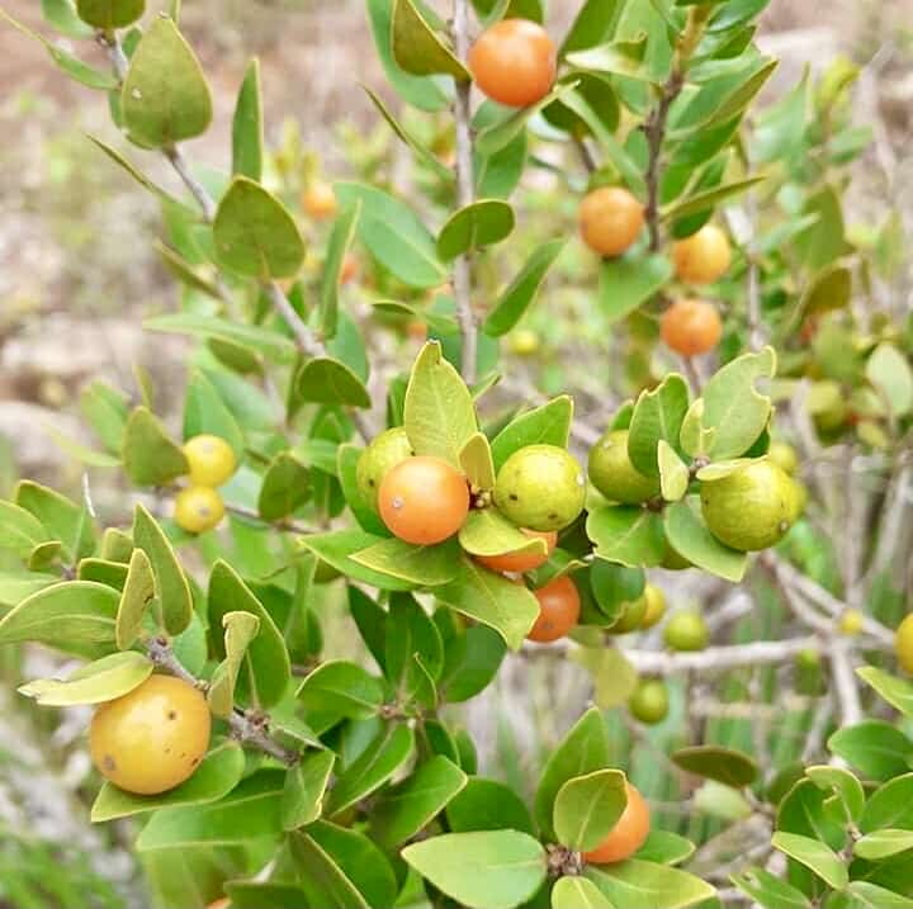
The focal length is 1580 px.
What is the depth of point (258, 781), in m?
0.231
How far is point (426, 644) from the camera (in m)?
0.232
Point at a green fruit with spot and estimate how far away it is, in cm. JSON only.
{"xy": [750, 506], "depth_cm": 20.9}
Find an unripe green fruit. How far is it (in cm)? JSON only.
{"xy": [540, 488], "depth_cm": 20.2}
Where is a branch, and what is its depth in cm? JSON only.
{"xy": [239, 718], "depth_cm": 21.5}
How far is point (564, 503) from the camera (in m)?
0.202
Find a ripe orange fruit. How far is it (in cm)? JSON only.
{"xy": [151, 735], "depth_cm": 19.6}
